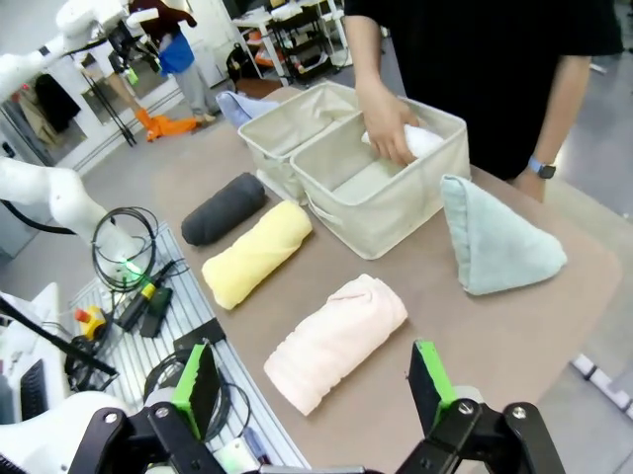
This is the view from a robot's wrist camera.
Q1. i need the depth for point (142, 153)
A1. 3.42 metres

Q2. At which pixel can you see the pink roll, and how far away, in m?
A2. (336, 341), 0.47 metres

